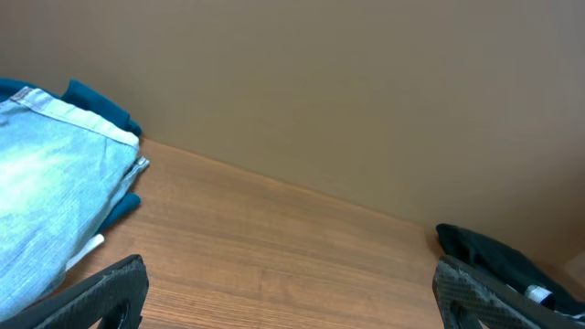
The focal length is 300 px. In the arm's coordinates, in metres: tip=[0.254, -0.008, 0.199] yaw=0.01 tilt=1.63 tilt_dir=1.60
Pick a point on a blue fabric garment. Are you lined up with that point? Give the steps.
Blue fabric garment: at (71, 167)
Going straight down, the gripper lands: below the picture
Offset right in the picture ≈ -0.232 m
Offset up in the picture ≈ 0.273 m
Picture right, in the arm's axes = (cos(yaw), sin(yaw)) = (cos(0.01), sin(0.01)) = (1.000, 0.010)
Picture up, in the arm's axes = (-sin(yaw), cos(yaw)) = (-0.010, 1.000)
Move = offset right × picture right + offset up × picture up = -0.232 × (1.000, 0.010) + 0.273 × (-0.010, 1.000) = (-0.235, 0.271) m
Target = tip + move = (0.254, -0.008) + (-0.235, 0.271) = (0.019, 0.263) m
Distance to move = √((-0.235)² + 0.271²) = 0.359 m
Lined up (within 0.02 m)? 0.359 ≥ 0.02, so no
